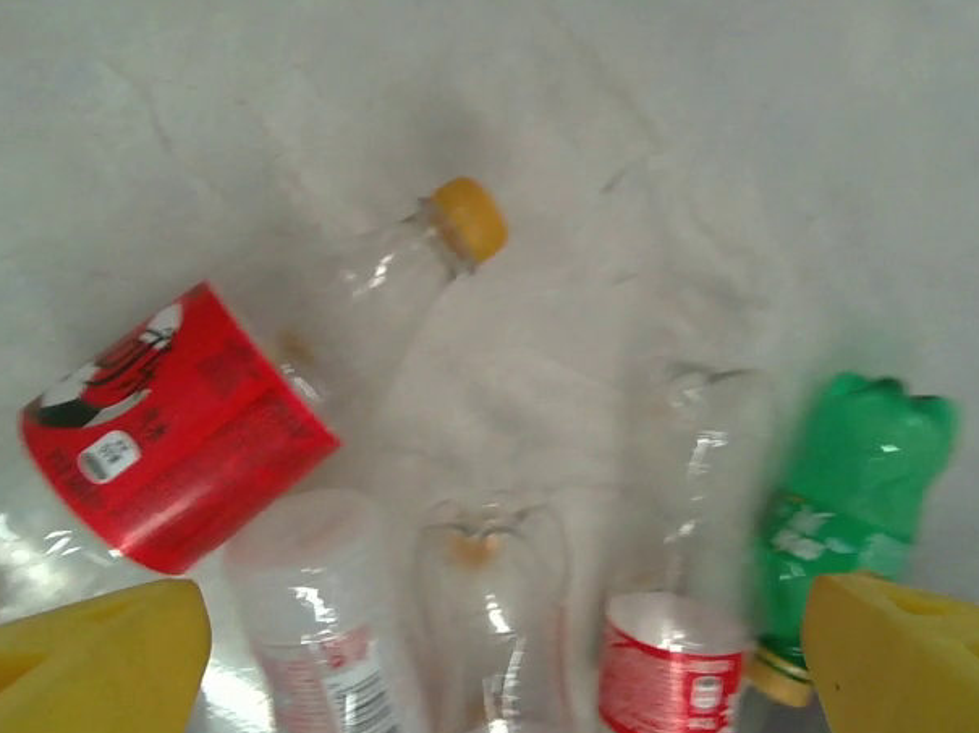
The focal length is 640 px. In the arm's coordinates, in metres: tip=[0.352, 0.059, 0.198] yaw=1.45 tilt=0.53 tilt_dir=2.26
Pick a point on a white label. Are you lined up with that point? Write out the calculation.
White label: pixel (114, 453)
Where the gripper would land: (338, 427)
Gap right in the image ≈ -0.068 m
Gap up in the image ≈ 0.008 m, after correcting for the viewing angle (in raw pixels, the point is below the landing spot)
Image right, in the arm's axes = (cos(yaw), sin(yaw)) = (cos(1.45), sin(1.45)) = (0.121, 0.993)
Image up, in the arm's axes = (-sin(yaw), cos(yaw)) = (-0.993, 0.121)
Move = gap right * image right + gap up * image up = -0.068 * (0.121, 0.993) + 0.008 * (-0.993, 0.121) = (-0.016, -0.067) m
Goal = tip + move = (0.352, 0.059) + (-0.016, -0.067) = (0.336, -0.008) m
Distance to move = sqrt((-0.016)^2 + (-0.067)^2) = 0.069 m
Lined up (within 0.02 m)? 0.069 >= 0.02, so no
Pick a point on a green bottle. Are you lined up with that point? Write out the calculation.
Green bottle: pixel (873, 449)
Where the gripper would land: (338, 427)
Gap right in the image ≈ 0.235 m
Gap up in the image ≈ -0.018 m
Image right, in the arm's axes = (cos(yaw), sin(yaw)) = (cos(1.45), sin(1.45)) = (0.121, 0.993)
Image up, in the arm's axes = (-sin(yaw), cos(yaw)) = (-0.993, 0.121)
Move = gap right * image right + gap up * image up = 0.235 * (0.121, 0.993) + (-0.018) * (-0.993, 0.121) = (0.046, 0.231) m
Goal = tip + move = (0.352, 0.059) + (0.046, 0.231) = (0.398, 0.290) m
Distance to move = sqrt(0.046^2 + 0.231^2) = 0.236 m
Lined up (within 0.02 m)? 0.236 >= 0.02, so no
